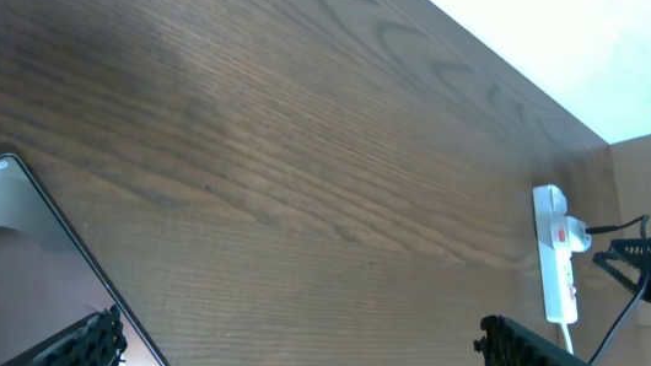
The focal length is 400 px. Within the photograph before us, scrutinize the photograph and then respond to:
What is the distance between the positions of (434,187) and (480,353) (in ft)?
0.660

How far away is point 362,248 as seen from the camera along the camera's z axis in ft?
1.227

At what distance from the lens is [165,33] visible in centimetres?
28.8

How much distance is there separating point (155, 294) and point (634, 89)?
0.887m

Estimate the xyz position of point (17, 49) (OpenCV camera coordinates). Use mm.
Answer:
(-178, -77, 225)

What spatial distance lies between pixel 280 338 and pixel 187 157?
0.495 feet

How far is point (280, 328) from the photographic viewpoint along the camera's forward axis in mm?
299

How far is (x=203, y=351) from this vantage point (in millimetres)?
257

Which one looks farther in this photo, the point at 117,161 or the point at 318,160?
the point at 318,160

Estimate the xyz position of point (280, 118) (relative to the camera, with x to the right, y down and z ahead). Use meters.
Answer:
(-0.039, -0.055, 0.342)

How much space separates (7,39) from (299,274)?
24.4 cm

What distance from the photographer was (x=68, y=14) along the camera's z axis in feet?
0.812

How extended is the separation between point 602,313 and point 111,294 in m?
0.842

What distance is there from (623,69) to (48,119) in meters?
0.841

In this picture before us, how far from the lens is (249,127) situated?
319mm

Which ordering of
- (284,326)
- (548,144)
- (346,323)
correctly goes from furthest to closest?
(548,144)
(346,323)
(284,326)

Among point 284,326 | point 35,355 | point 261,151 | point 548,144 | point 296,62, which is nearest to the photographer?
point 35,355

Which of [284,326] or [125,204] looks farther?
[284,326]

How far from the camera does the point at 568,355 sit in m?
0.072

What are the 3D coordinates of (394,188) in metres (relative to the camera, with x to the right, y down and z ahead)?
(0.072, 0.006, 0.422)

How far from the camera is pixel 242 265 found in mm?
290

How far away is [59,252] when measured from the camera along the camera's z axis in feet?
0.683

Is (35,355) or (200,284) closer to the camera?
(35,355)
